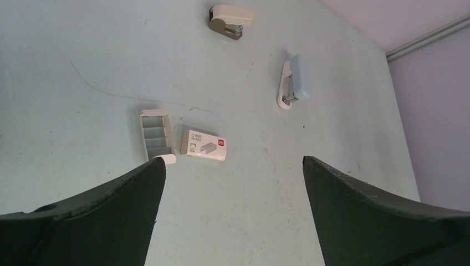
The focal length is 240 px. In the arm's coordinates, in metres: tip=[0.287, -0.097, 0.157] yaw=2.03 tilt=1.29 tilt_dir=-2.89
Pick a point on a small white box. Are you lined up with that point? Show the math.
Small white box: at (203, 145)
Spot straight below the gripper: (157, 187)
Gap right in the picture ≈ 0.045 m
Gap up in the picture ≈ 0.053 m
Picture right, in the arm's axes = (cos(yaw), sin(yaw)) = (cos(2.03), sin(2.03)) = (-0.443, 0.896)
Picture up, in the arm's axes = (-sin(yaw), cos(yaw)) = (-0.896, -0.443)
Move = gap right · picture right + gap up · picture up = 0.045 · (-0.443, 0.896) + 0.053 · (-0.896, -0.443) = (-0.067, 0.017) m
Target = tip + move = (0.287, -0.097) + (-0.067, 0.017) = (0.220, -0.080) m
Length of the move = √((-0.067)² + 0.017²) = 0.069 m
Lined up (within 0.02 m)? 0.069 ≥ 0.02, so no
